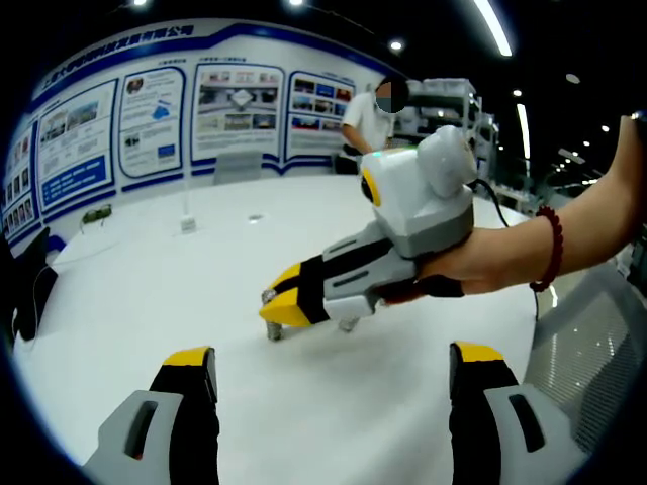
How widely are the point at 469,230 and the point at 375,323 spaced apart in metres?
0.150

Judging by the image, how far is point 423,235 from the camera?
4.62 inches

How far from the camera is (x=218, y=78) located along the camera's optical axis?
4.445 feet

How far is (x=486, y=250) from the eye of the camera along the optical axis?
0.120m

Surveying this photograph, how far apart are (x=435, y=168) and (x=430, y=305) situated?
215 mm

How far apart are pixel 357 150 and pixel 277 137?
1.071 m

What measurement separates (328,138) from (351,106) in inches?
45.53

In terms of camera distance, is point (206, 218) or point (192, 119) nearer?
point (206, 218)

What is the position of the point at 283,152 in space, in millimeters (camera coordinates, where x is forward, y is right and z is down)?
(2169, -498, -1057)

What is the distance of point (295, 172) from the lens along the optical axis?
7.757 ft

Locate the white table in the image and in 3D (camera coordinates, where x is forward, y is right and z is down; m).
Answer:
[152, 293], at (0.227, -0.255, 0.066)

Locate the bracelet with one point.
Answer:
(557, 243)

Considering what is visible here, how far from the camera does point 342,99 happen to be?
7.368 ft

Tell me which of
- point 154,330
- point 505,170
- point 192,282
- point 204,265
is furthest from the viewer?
point 505,170

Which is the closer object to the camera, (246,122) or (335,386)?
(335,386)

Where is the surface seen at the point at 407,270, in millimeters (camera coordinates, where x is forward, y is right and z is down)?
(125, 49, 14)

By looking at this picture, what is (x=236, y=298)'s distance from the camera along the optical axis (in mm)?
250

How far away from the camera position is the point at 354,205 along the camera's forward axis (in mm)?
668

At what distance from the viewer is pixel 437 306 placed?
25.5cm
